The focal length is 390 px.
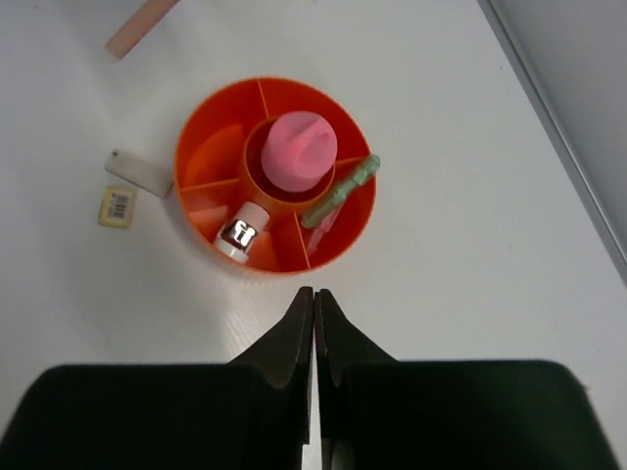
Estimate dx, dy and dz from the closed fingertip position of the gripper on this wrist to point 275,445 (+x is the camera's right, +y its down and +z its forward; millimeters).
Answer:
(-3, 5, -99)

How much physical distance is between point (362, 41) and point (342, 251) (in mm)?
279

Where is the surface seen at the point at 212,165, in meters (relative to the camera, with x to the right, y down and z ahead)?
(-0.096, -0.065, 0.339)

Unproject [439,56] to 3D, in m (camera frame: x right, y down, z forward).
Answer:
(0.145, -0.224, 0.468)

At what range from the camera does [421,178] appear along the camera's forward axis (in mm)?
430

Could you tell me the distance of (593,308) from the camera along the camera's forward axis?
0.48 meters

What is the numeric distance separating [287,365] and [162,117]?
33.7cm

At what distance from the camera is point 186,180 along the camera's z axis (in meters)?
0.32

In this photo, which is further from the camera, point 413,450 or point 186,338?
point 186,338

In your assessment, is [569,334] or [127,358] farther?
[569,334]

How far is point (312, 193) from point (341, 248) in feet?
0.18

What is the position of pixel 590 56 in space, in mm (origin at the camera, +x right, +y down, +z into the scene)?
(346, -235, 489)

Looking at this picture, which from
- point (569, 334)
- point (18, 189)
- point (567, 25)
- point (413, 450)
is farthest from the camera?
point (567, 25)

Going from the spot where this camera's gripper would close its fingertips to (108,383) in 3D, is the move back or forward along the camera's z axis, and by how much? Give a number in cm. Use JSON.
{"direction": "back", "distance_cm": 11.6}

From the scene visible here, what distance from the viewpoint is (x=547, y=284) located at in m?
0.46

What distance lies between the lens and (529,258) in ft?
1.51

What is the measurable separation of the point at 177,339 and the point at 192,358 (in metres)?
0.02

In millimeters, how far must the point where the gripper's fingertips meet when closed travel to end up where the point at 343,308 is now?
233

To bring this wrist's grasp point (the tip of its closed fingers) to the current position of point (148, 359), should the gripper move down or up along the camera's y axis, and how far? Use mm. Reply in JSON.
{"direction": "down", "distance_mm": 77}

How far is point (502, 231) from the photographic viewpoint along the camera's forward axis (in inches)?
17.86

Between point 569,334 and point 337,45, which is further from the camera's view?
point 569,334

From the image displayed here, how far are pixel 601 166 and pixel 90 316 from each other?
0.64 meters

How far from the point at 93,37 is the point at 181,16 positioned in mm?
83

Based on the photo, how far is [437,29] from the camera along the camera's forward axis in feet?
1.55

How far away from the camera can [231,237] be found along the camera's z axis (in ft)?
0.89

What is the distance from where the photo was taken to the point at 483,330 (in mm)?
423

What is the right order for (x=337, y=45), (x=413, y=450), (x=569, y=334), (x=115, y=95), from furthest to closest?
(x=569, y=334) > (x=337, y=45) > (x=115, y=95) > (x=413, y=450)
